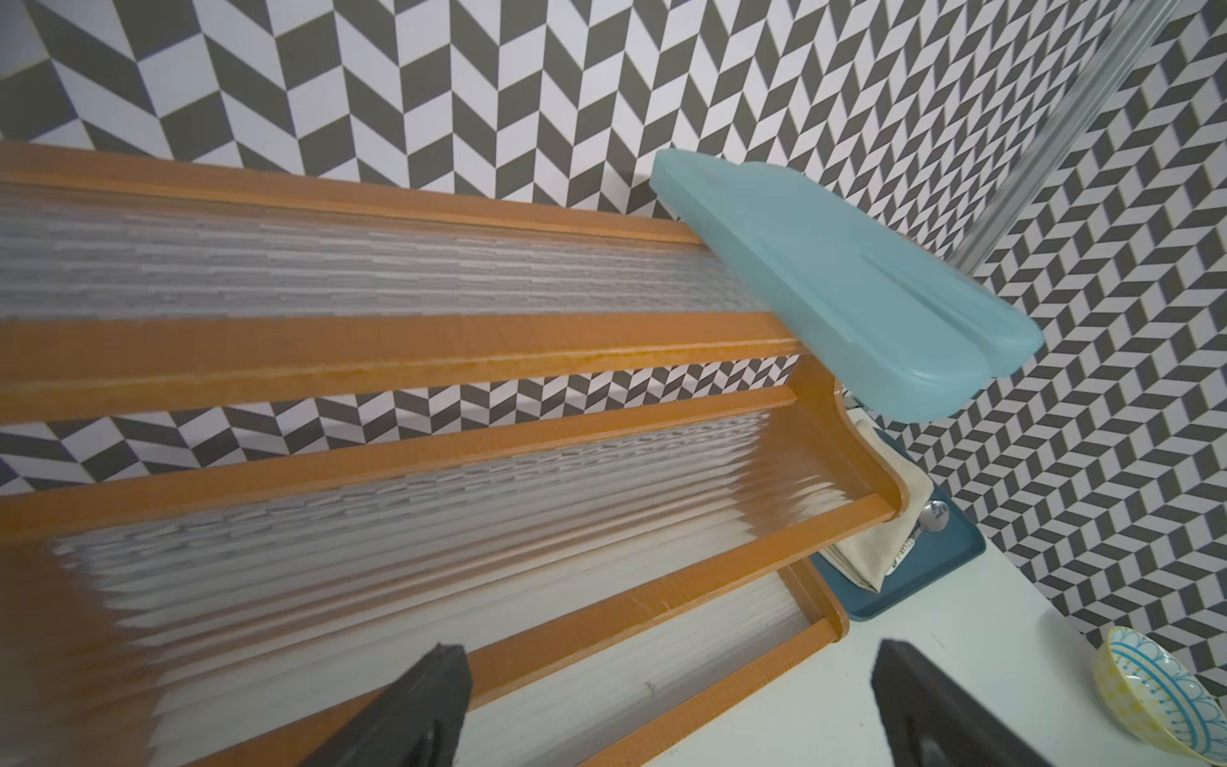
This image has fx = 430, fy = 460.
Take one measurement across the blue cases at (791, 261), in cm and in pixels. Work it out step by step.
Real span ≈ 19.3 cm
Edge pixels: (652, 174), (987, 385)
Span in pixels = √((987 − 652)² + (385 − 174)²) = 396 px
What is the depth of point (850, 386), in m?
0.169
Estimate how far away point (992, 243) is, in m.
0.588
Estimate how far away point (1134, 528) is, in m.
0.536
